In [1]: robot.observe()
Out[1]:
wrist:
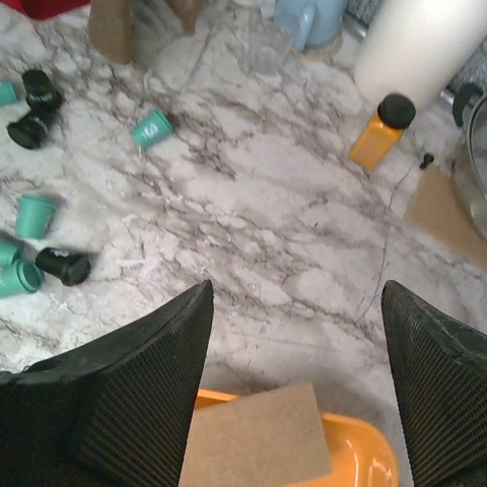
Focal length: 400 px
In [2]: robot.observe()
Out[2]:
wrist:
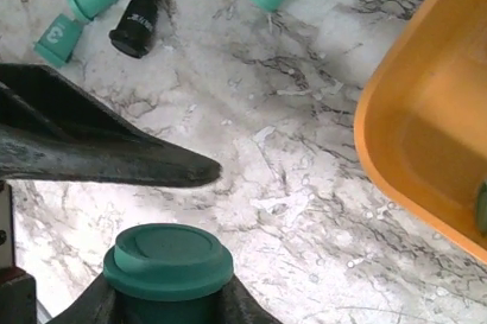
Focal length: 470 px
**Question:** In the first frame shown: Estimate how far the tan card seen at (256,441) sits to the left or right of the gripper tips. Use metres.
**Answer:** Centering the tool tip on the tan card seen at (256,441) calls for a sideways translation of 0.037 metres to the left.

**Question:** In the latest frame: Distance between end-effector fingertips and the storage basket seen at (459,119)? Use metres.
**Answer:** Measured from the fingertips, the storage basket seen at (459,119) is 0.238 metres away.

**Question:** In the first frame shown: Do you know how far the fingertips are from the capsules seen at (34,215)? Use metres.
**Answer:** The distance separating the capsules seen at (34,215) from the fingertips is 0.370 metres.

